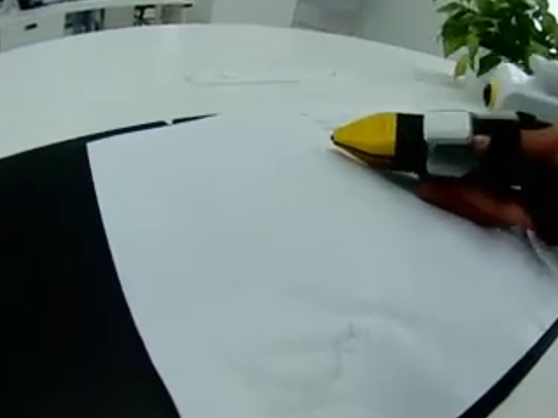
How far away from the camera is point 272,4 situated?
268.6cm

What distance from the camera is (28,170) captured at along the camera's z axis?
23.5cm

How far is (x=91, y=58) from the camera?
537 millimetres

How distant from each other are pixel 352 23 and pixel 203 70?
3.00 meters

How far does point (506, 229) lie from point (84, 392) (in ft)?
0.94

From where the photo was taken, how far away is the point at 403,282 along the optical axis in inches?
7.13

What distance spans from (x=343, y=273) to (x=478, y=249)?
0.10 metres

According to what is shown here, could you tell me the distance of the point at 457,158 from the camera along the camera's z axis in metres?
0.22

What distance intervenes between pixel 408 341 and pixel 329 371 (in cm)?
4.2

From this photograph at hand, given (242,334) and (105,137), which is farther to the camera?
(105,137)

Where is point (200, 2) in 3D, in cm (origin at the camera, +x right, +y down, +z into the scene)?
(-62.7, -164.7, 253.4)

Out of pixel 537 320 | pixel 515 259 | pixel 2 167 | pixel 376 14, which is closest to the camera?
pixel 537 320

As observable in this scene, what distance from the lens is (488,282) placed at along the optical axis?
190mm

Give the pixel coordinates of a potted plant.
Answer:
(501, 25)

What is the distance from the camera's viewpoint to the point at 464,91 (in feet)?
2.60

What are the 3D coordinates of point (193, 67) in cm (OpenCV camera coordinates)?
(-12.3, -20.7, 49.6)

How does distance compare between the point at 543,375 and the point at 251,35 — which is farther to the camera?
the point at 251,35

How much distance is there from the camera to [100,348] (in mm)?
132
